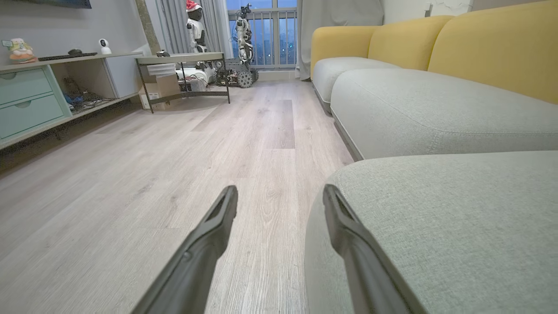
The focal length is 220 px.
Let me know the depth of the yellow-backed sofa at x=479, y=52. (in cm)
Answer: about 98.5 cm
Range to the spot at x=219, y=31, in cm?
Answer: about 318.6 cm
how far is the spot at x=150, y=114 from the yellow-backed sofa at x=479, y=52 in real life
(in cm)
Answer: about 231.9 cm
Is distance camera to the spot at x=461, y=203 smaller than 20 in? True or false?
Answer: true
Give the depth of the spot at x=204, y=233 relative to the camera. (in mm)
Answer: about 89 mm
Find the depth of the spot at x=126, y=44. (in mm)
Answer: about 2324 mm
